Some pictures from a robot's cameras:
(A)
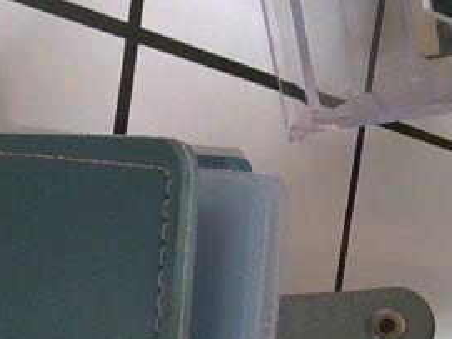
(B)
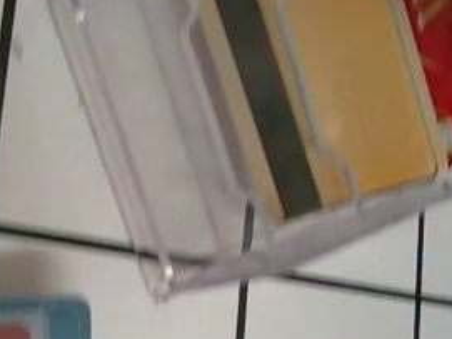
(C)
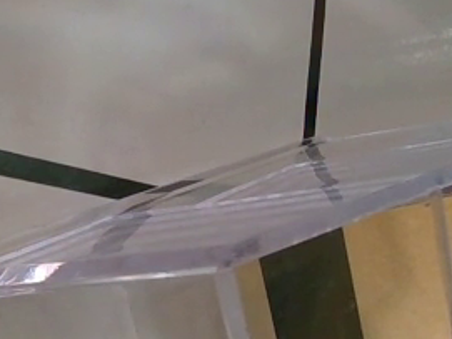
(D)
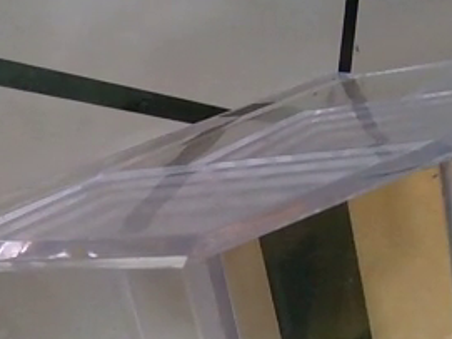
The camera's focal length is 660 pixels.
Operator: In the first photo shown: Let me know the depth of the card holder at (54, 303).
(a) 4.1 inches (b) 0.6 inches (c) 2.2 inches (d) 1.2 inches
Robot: (a) 4.1 inches
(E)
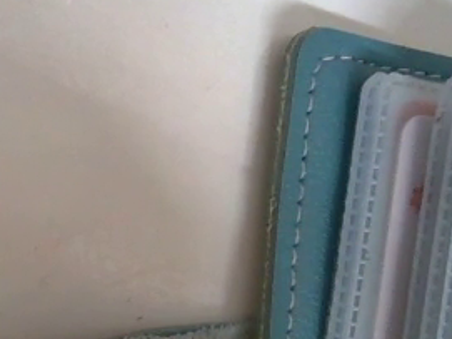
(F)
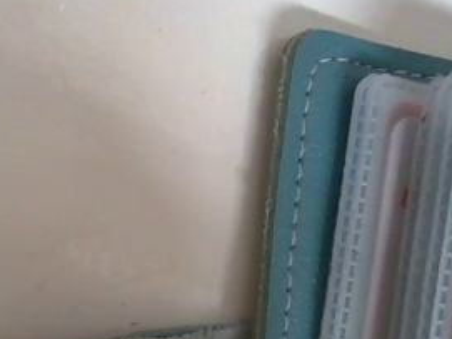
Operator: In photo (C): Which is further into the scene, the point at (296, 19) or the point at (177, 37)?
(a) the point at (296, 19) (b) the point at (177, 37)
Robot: (a) the point at (296, 19)
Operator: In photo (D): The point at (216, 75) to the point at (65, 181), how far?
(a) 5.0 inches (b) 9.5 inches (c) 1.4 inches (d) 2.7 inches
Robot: (c) 1.4 inches
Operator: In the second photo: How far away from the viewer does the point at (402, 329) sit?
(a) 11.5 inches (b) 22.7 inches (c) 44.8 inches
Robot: (a) 11.5 inches
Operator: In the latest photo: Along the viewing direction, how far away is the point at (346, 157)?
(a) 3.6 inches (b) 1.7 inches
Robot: (a) 3.6 inches
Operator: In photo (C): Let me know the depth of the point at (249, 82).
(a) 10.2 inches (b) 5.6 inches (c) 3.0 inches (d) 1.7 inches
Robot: (b) 5.6 inches
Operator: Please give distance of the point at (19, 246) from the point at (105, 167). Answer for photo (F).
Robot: 0.6 inches
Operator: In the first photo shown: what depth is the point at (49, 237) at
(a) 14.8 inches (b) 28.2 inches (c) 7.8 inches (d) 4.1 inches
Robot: (d) 4.1 inches
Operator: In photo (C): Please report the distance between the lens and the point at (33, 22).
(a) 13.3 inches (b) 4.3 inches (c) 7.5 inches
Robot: (b) 4.3 inches
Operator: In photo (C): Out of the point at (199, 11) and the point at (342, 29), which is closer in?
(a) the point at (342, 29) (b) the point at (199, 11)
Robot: (b) the point at (199, 11)
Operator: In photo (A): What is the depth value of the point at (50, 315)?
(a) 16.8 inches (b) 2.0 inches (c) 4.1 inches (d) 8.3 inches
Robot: (c) 4.1 inches
